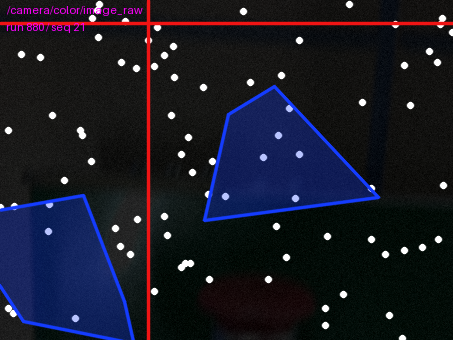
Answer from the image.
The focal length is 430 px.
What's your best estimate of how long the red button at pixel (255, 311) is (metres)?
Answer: 0.041 meters end to end.
